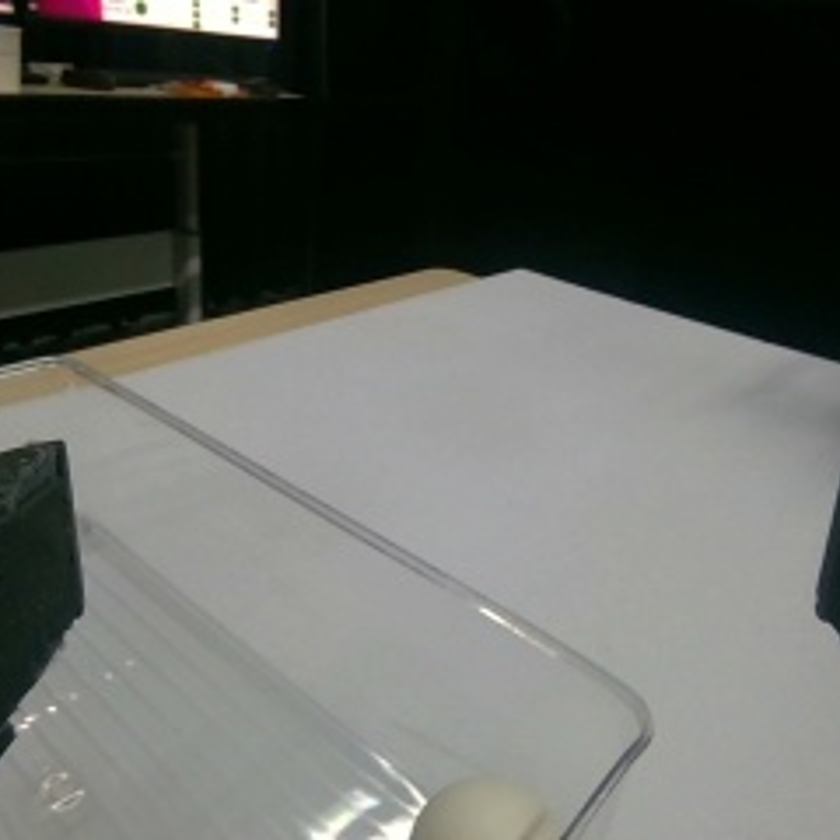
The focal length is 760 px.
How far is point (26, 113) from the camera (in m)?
1.08
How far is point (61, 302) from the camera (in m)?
1.87
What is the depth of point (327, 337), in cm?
56.7
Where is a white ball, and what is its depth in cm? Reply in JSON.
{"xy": [481, 810], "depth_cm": 18.3}
